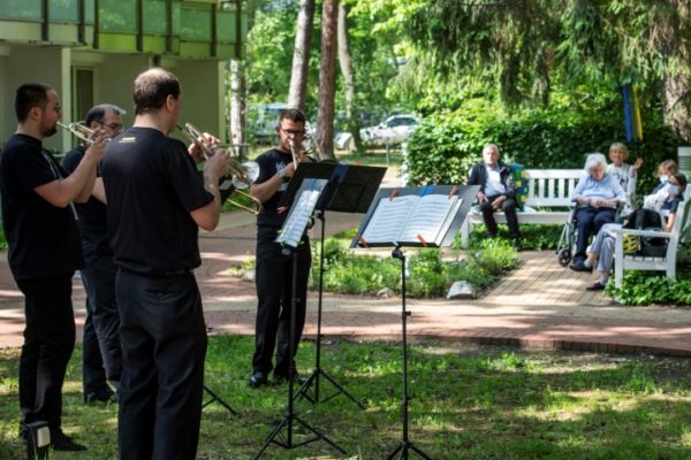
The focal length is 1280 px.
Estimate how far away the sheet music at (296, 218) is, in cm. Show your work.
Edges: (312, 189), (286, 246)
Physical span ≈ 35.2 cm
Span in pixels = √((312 - 286)² + (246 - 189)²) = 63 px
Distance from the camera = focal length × physical span / span in pixels = 1280 × 35.2 / 63 = 715.2 cm
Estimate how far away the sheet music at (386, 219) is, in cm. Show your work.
Edges: (361, 238), (418, 196)
Physical span ≈ 37.7 cm
Span in pixels = √((418 - 361)² + (238 - 196)²) = 71 px
Distance from the camera = focal length × physical span / span in pixels = 1280 × 37.7 / 71 = 679.7 cm
